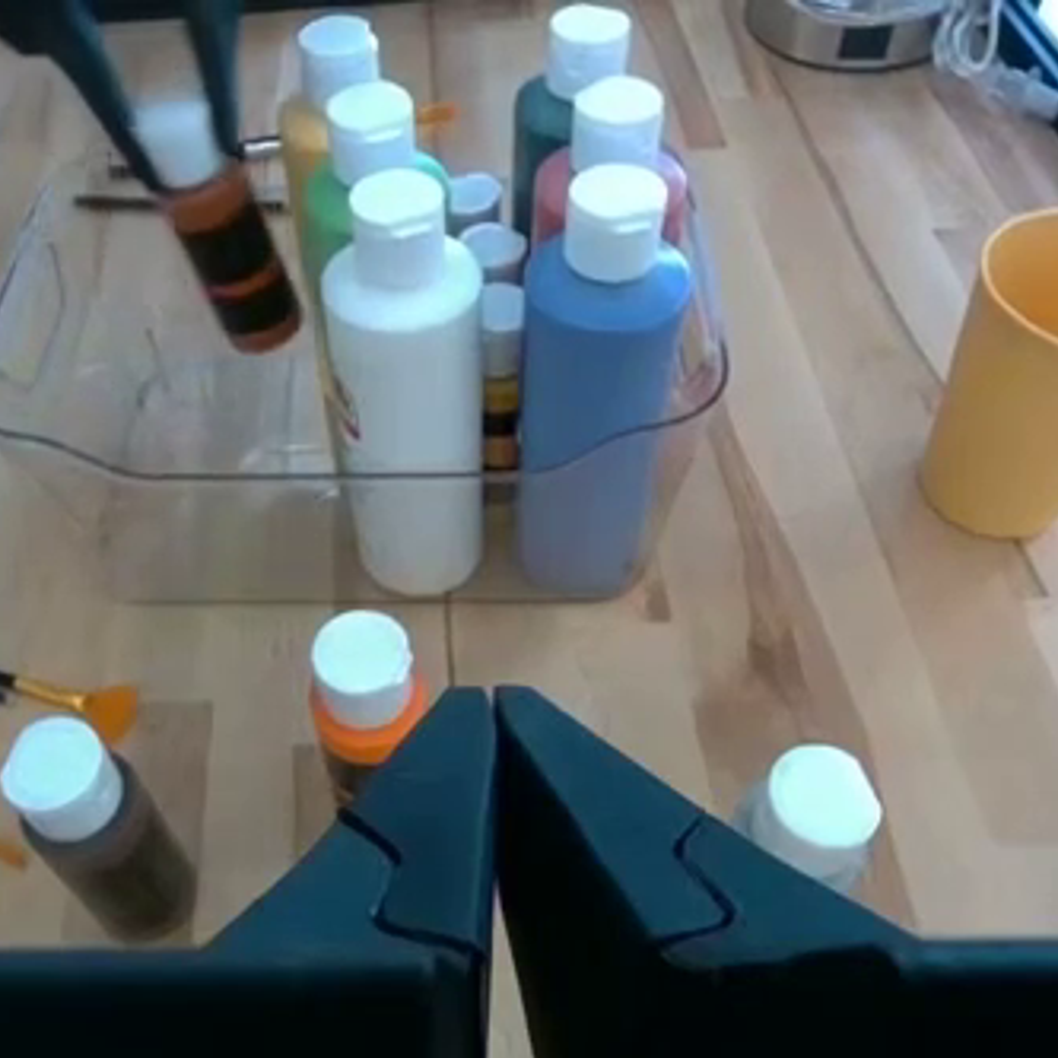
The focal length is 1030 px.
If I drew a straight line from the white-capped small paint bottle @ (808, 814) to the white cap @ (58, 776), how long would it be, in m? 0.186 m
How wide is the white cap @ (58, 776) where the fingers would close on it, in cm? 3.2 cm
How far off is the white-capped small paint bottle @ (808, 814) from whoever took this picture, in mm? 244 mm
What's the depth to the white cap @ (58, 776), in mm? 261 mm
